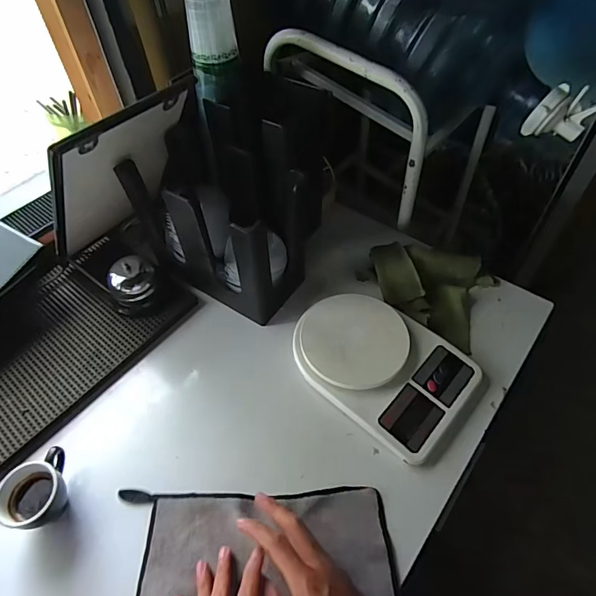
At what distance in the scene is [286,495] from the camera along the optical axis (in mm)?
485

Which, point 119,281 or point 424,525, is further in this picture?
point 119,281

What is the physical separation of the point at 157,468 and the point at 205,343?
0.570 ft

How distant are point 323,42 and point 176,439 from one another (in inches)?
22.70

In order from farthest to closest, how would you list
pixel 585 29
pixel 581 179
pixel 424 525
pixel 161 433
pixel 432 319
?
pixel 581 179 > pixel 585 29 > pixel 432 319 > pixel 161 433 > pixel 424 525

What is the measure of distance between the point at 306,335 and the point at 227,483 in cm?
20.6

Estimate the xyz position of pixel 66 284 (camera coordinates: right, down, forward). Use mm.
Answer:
(-376, -22, 674)

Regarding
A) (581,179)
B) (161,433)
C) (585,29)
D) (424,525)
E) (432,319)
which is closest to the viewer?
(424,525)

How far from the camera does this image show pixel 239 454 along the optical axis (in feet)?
1.757

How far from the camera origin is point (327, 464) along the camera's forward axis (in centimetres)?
52.1

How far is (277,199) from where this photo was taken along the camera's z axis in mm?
598

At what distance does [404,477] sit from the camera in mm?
491

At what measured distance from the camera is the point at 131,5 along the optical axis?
1.946ft

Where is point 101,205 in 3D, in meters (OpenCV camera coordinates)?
(-0.336, -0.159, 0.708)

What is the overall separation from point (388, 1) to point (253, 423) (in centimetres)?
59.2

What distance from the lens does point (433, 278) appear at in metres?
0.628

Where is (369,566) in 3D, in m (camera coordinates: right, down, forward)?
(0.072, 0.270, 0.437)

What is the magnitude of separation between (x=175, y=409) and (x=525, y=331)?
49.2 cm

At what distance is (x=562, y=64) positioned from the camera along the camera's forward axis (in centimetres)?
72.4

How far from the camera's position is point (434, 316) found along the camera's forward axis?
607 mm

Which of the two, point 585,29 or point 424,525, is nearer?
point 424,525

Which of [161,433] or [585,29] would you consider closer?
[161,433]

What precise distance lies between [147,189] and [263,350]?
0.291m
